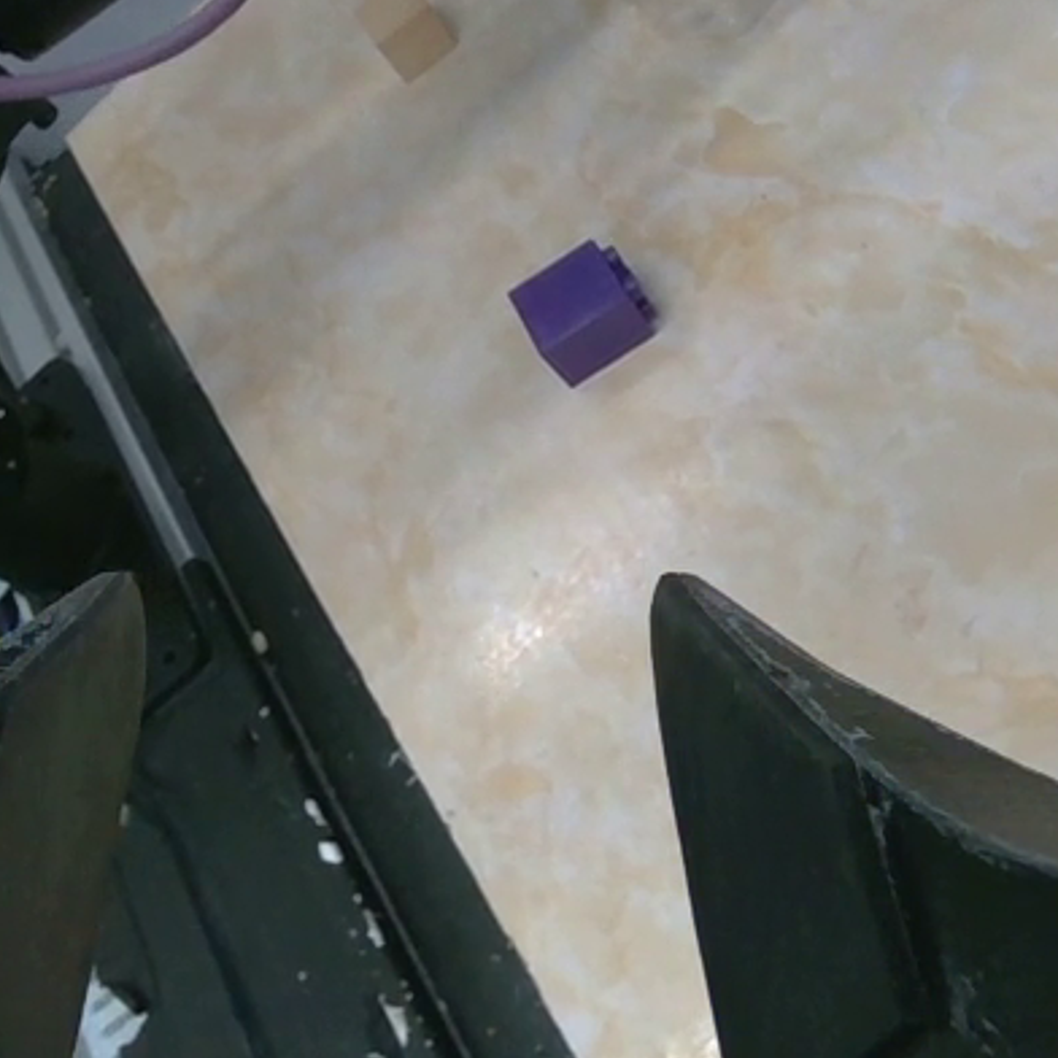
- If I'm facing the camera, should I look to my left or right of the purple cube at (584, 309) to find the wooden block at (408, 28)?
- right
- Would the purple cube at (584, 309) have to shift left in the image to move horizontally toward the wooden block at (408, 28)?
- yes
